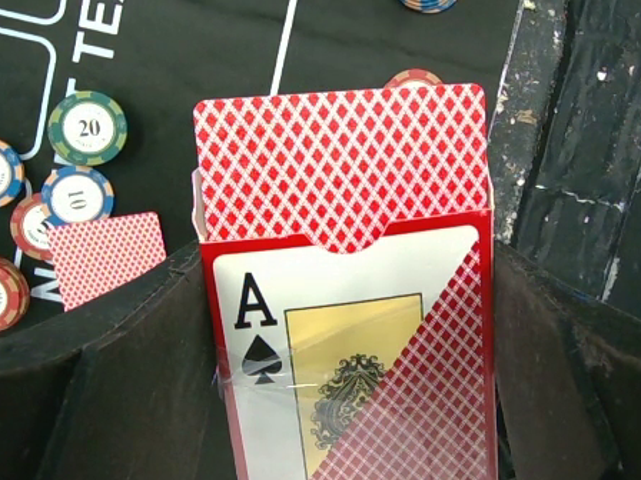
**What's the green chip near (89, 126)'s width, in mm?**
~40 millimeters

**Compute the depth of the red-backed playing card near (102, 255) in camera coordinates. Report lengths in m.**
~0.324 meters

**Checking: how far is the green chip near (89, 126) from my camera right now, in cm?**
~30.0 centimeters

